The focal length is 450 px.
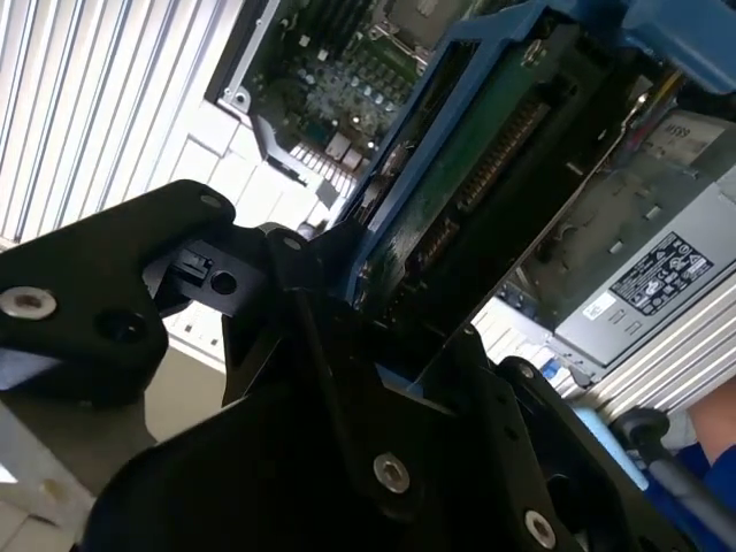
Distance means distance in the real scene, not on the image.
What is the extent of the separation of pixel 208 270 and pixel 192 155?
0.471 m

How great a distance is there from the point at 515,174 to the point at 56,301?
84 millimetres

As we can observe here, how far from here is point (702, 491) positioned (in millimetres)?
592

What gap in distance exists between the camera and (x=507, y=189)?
94mm

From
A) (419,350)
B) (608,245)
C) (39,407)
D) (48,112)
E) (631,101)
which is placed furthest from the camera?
(48,112)

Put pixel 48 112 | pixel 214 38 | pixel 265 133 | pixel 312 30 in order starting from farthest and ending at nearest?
1. pixel 48 112
2. pixel 214 38
3. pixel 312 30
4. pixel 265 133

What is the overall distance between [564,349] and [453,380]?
341 millimetres

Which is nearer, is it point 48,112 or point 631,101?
point 631,101

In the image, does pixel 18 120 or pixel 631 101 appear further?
pixel 18 120

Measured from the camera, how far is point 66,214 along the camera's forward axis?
56.5 centimetres

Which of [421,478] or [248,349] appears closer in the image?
[421,478]

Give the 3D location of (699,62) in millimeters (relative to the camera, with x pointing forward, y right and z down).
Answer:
(76, 56, -37)

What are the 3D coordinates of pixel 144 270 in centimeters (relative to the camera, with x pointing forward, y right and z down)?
(7.8, -3.9, -0.2)

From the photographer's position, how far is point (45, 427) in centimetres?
5.8

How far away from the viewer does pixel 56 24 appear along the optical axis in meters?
0.462

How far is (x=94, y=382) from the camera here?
0.201 ft

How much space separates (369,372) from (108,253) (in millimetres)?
49

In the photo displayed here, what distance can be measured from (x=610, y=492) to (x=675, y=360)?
25.27 inches

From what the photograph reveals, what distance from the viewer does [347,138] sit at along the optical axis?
0.462m

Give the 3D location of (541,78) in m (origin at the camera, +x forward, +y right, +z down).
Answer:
(0.088, 0.034, -0.039)

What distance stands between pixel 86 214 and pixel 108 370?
601 millimetres

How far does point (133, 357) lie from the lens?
0.063m

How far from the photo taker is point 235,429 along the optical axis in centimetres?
6.5
